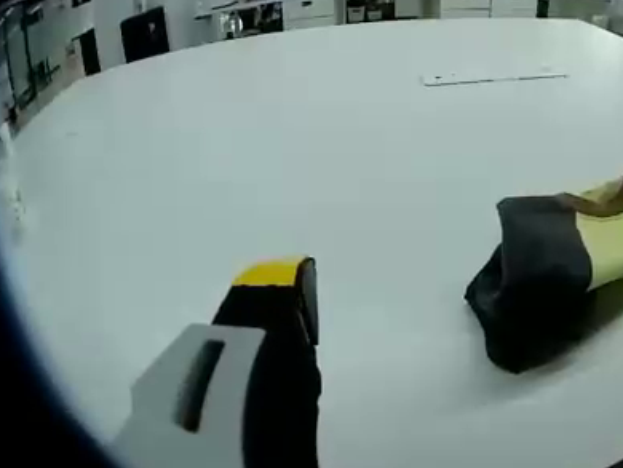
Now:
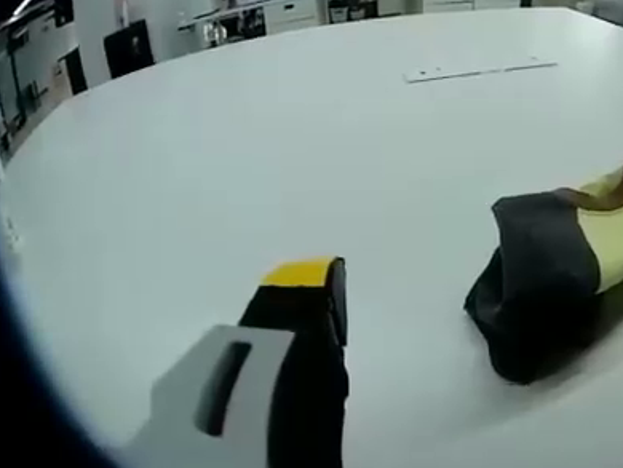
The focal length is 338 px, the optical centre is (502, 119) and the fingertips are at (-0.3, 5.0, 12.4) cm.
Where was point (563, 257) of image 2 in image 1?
[559, 257]
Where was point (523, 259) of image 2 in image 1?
[522, 256]
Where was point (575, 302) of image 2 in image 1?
[569, 299]
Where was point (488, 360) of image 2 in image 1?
[483, 347]
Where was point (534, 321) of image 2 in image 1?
[529, 311]
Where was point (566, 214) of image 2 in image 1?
[565, 217]
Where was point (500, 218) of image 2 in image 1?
[504, 216]
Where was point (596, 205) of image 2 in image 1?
[595, 210]
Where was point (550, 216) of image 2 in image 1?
[550, 218]
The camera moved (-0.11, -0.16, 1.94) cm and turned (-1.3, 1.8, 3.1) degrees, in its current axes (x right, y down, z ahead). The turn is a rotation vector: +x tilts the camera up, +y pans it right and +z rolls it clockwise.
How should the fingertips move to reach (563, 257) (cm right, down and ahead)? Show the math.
Match in image 1: (559, 257)
Lens distortion: too large to triangulate
Depth by eye ≈ 17.4 cm
Right of the camera ≈ 3.4 cm
Down from the camera ≈ 7.6 cm
Offset = (right, down, depth) − fingertips = (3.4, 7.6, 17.4) − (-0.3, 5.0, 12.4) = (3.7, 2.6, 5.0) cm
Is that point where the fingertips would close? no
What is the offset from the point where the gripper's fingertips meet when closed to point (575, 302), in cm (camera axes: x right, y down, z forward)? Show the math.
Match in image 1: (569, 299)
Lens distortion: too large to triangulate
Depth by eye ≈ 15.7 cm
Right of the camera ≈ 3.9 cm
Down from the camera ≈ 9.7 cm
Offset = (right, down, depth) − fingertips = (3.9, 9.7, 15.7) − (-0.3, 5.0, 12.4) = (4.2, 4.7, 3.3) cm
Is that point where the fingertips would close? no
